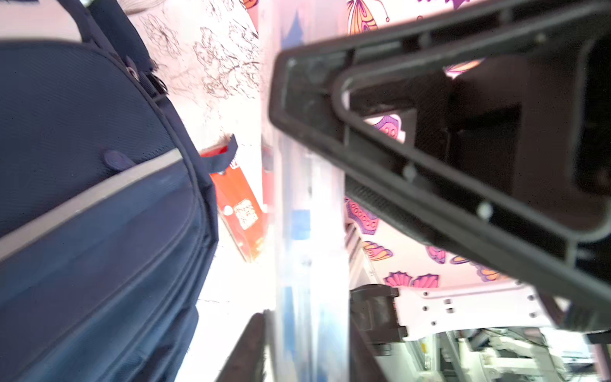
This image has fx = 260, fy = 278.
The distance between the lens and pixel [147, 40] is 34.9 cm.
The camera depth at pixel [70, 339] is 14.2 cm.
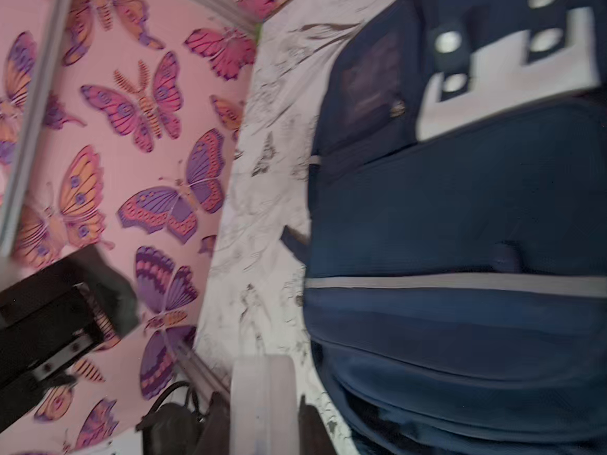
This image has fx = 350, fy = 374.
The distance between the lens and pixel [509, 450] is 20.8 cm.
The camera depth at pixel [226, 165] is 84.6 cm.
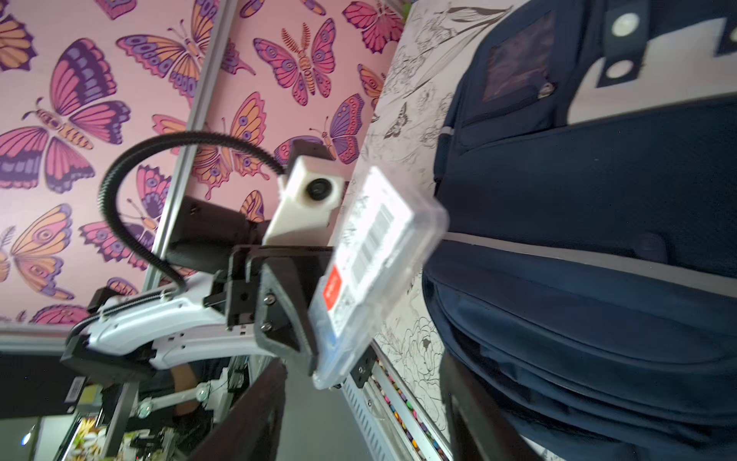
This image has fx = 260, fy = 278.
The distance between the lens and pixel [118, 96] is 53.5 cm.
The camera depth at pixel [619, 178] is 18.5 cm.
